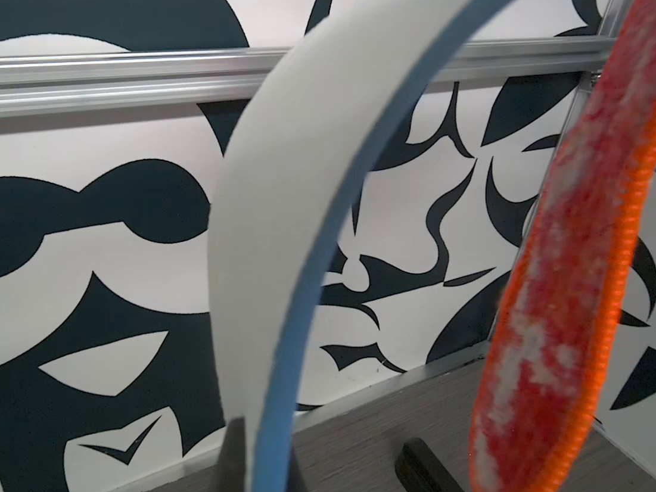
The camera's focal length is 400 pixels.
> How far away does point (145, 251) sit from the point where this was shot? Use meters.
~0.334 meters
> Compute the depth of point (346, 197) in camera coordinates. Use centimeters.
~6.3 centimeters
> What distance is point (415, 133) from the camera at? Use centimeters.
~44.9 centimeters
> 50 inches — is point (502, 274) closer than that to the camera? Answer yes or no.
yes
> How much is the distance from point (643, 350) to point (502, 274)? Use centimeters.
~17.1 centimeters
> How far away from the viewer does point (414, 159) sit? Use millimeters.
~468 millimeters
